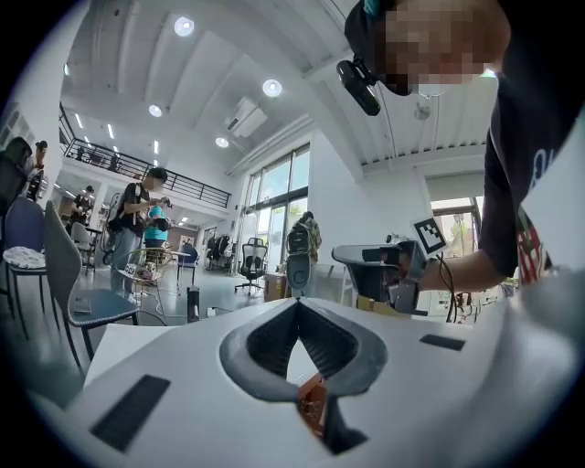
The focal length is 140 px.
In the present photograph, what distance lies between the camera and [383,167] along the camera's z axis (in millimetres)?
2066

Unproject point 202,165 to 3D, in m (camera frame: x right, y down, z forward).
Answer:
(-4.017, -2.766, 4.991)

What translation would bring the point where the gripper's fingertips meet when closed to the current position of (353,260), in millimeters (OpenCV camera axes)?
(79, -8, 88)

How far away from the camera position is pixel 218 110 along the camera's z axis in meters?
3.621

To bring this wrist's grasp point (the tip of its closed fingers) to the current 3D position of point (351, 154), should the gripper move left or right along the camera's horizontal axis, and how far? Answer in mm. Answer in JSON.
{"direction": "right", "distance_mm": 810}

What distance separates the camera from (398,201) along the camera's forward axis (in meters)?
1.925

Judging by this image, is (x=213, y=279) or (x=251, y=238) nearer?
(x=251, y=238)

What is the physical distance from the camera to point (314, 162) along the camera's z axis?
322.6 cm

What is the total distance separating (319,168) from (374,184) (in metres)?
1.367

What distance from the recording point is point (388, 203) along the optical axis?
6.626ft

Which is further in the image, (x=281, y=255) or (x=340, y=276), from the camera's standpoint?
(x=281, y=255)

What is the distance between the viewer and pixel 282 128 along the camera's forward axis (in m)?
3.722

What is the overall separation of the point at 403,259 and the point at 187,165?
686.9 cm

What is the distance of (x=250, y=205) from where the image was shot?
5.247 metres

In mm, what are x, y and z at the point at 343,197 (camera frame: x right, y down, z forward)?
(923, -622, 2566)

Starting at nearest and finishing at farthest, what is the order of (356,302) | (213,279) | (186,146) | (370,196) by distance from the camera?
(356,302)
(370,196)
(213,279)
(186,146)

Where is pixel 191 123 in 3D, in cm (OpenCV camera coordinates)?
(-426.5, -435.5, 400.6)

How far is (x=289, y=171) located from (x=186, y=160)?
14.430 feet

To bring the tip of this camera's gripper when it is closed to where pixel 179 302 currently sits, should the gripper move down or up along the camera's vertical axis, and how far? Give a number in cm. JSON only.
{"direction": "down", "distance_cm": 92.1}

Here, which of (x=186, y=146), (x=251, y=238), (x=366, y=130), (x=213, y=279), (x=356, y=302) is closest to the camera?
(x=366, y=130)

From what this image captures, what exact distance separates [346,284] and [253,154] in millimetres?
5273

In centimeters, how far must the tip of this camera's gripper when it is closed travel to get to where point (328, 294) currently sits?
244.0

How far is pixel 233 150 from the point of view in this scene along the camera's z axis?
5.307m

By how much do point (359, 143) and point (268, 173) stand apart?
12.731 feet

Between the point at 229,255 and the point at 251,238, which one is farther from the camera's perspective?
the point at 229,255

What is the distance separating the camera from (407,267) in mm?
174

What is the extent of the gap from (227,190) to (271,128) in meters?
3.375
